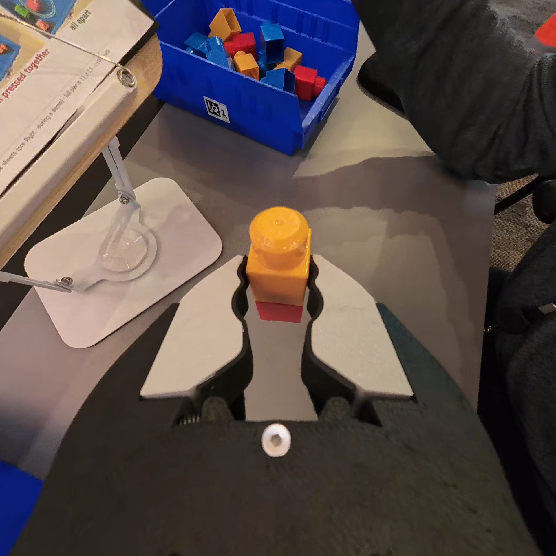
Find the depth of the grey table near (376, 255). Measure in m.

0.333

What's the camera's distance to the white-based stand near (120, 264)? Measure in m.

0.305

Let me know the depth of the orange block near (278, 264). Measure in m.

0.107

Please report the distance between the lens and the spot at pixel (415, 175). Measure in m.

0.376

